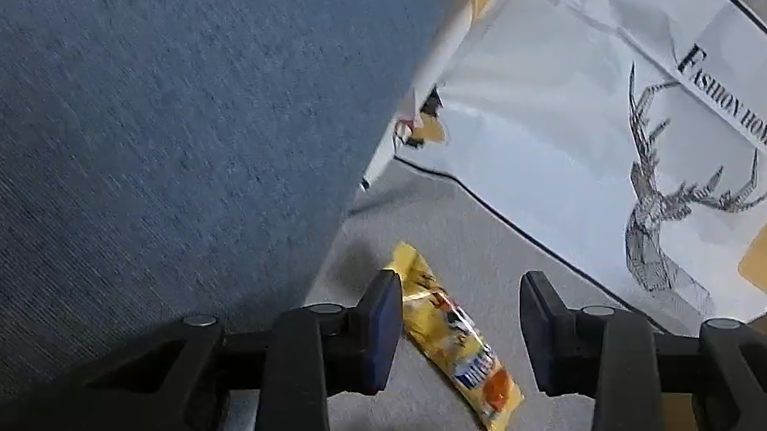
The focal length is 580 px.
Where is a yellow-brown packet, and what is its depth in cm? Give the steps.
Pixel: (438, 325)
Edge pixels: (428, 357), (473, 322)
Size in the image = sqrt((473 - 428)**2 + (357 - 322)**2) = 57 px
Actual size ~ 3.0 cm
Distance = focal length * actual size / size in the image = 580 * 3.0 / 57 = 30.5 cm
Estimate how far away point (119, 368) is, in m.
0.072
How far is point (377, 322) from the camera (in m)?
0.109
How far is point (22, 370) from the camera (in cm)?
7.4
